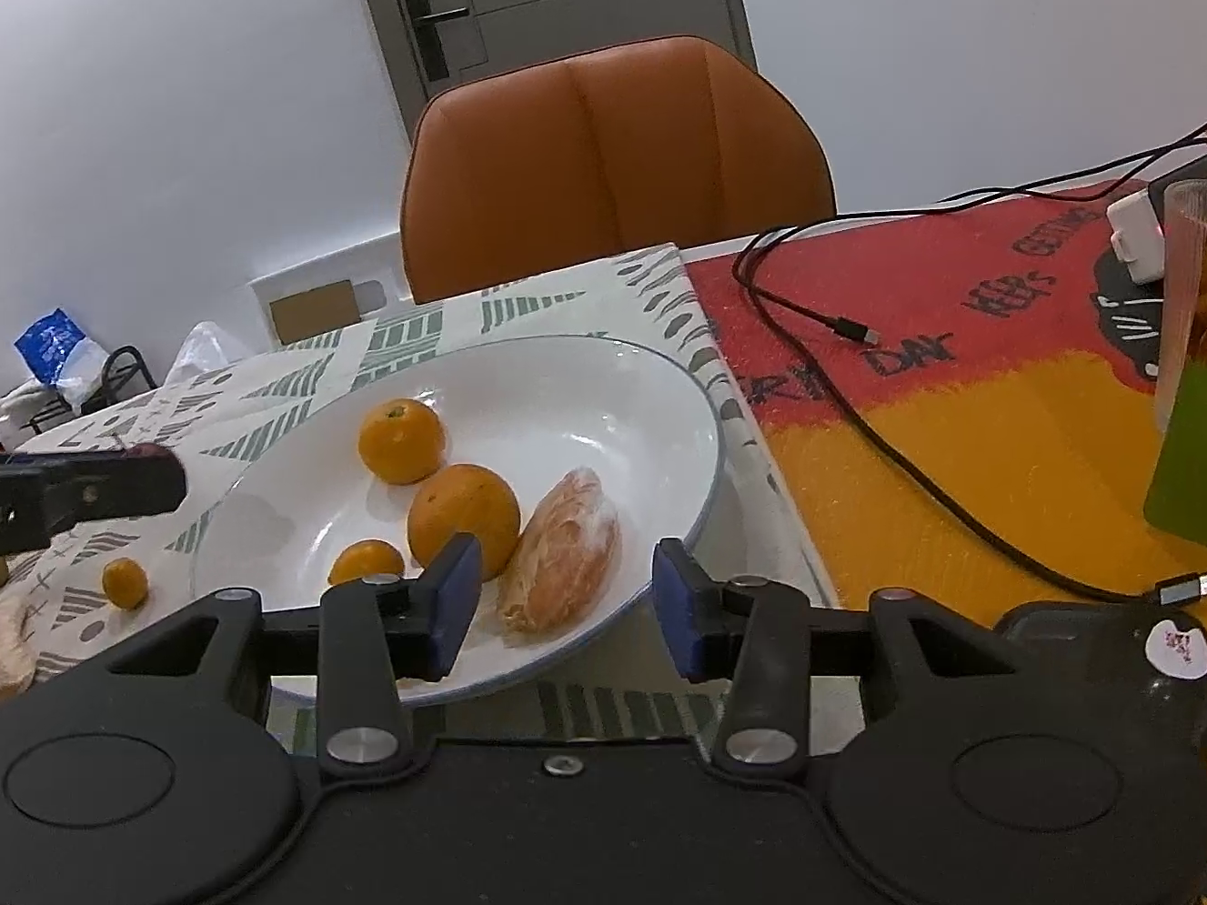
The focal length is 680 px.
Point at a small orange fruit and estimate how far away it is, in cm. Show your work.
Location: (399, 441)
Edge pixels: (357, 441), (445, 441)
Size in pixels = 445 - 357 = 88 px
True size ≈ 3.9 cm
Distance from the camera = focal length · true size / size in pixels = 680 · 3.9 / 88 = 30.1 cm
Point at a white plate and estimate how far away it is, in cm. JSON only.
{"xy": [531, 408], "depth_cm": 30.6}
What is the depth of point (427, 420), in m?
0.295
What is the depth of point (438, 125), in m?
0.700
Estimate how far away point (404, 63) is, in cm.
148.0
